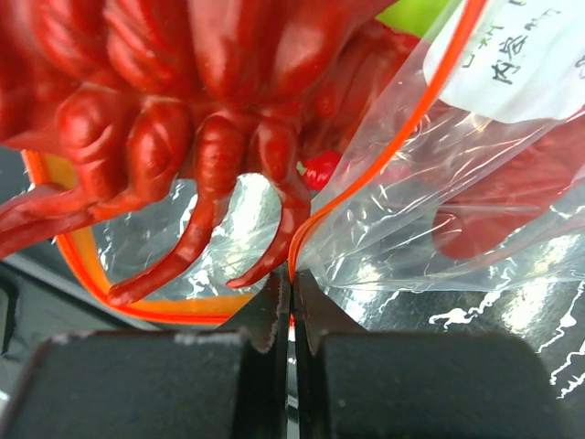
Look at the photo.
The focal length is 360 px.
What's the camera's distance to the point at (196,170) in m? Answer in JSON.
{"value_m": 0.095}
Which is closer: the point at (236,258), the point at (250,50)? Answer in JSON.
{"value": "point at (250,50)"}
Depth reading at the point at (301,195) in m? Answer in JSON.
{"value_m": 0.115}
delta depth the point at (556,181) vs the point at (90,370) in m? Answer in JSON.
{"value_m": 0.147}
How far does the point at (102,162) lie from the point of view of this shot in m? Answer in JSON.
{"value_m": 0.084}
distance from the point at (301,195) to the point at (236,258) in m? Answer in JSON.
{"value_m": 0.134}
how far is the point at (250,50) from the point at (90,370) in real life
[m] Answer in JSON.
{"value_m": 0.068}
